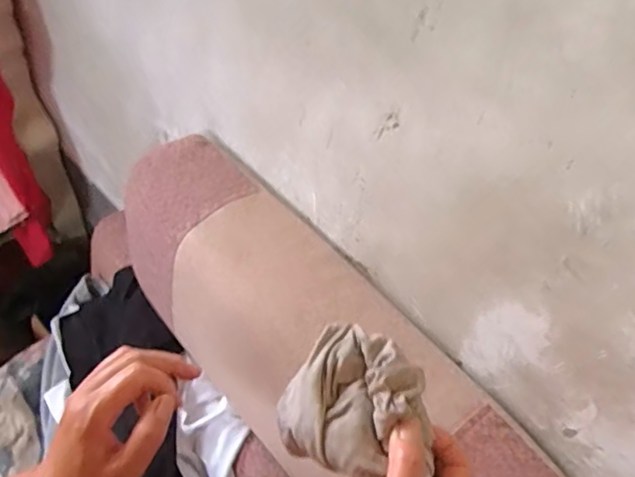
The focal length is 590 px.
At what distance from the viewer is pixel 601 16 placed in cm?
33.3

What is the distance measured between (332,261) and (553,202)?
23.4 cm

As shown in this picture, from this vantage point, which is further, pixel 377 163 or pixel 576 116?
pixel 377 163

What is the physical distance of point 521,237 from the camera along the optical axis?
449mm

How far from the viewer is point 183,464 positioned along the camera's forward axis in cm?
72.1

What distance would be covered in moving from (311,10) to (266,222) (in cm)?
21.1

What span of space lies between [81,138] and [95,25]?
1.099 ft

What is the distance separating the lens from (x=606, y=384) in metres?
0.46

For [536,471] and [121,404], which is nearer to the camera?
[121,404]

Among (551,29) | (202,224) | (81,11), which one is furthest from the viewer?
(81,11)

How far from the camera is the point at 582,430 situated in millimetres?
502

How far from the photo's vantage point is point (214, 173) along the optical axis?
643 millimetres

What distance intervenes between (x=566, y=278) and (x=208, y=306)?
344 millimetres

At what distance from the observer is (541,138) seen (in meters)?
0.40

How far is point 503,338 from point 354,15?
0.28m

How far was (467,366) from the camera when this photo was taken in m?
0.57

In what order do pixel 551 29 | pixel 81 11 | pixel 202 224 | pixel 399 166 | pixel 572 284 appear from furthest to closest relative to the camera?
pixel 81 11
pixel 202 224
pixel 399 166
pixel 572 284
pixel 551 29

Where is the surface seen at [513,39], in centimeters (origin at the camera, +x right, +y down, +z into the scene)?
(11.1, -11.6, 37.3)

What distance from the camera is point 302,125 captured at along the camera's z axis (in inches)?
22.34

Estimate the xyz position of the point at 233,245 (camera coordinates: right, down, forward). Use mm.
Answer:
(-88, 7, 593)

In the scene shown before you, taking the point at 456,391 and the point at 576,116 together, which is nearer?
the point at 576,116

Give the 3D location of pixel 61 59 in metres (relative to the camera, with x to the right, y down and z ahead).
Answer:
(-0.458, -0.318, 1.008)

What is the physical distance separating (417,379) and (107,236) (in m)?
0.65
